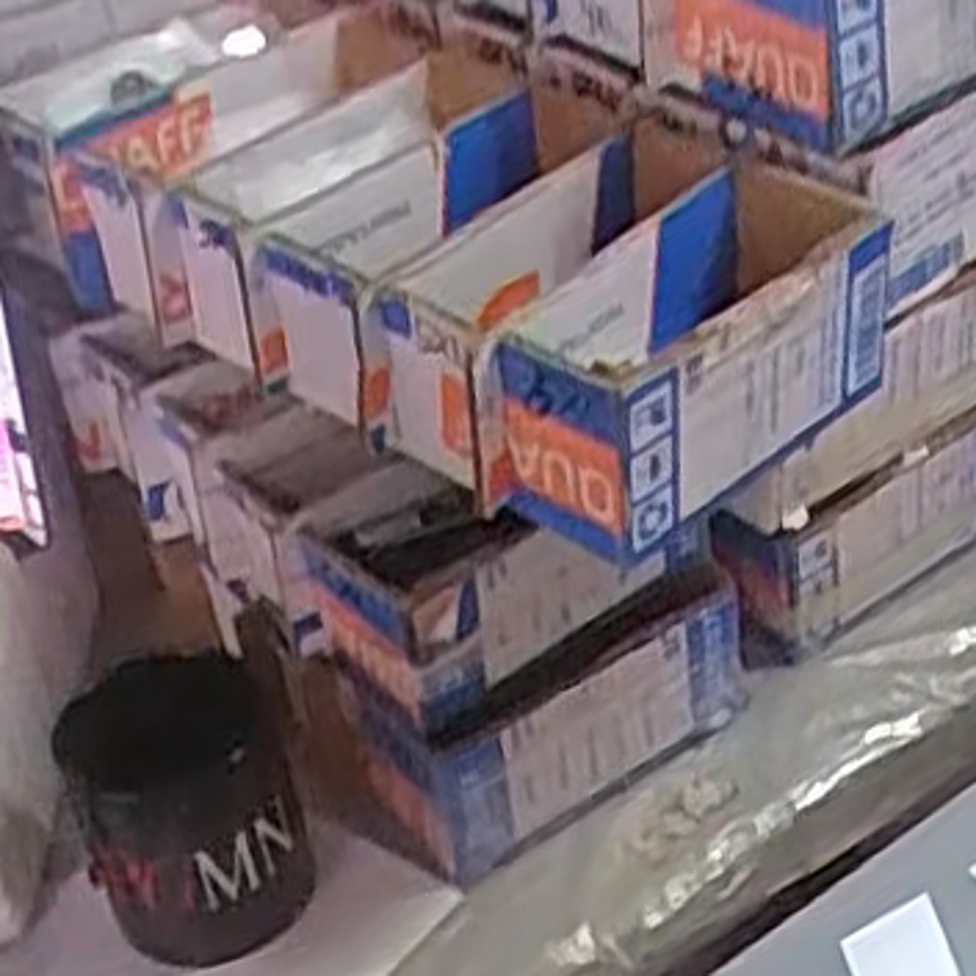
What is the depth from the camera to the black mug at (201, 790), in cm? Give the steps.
Edges: (141, 656), (231, 962)
Actual size parallel to the image plane ~ 12.5 cm
Size in pixels = sqrt((231 - 141)**2 + (962 - 656)**2) = 319 px
Focal length ~ 1740 px
Depth = focal length * actual size / size in pixels = 1740 * 12.5 / 319 = 68.2 cm
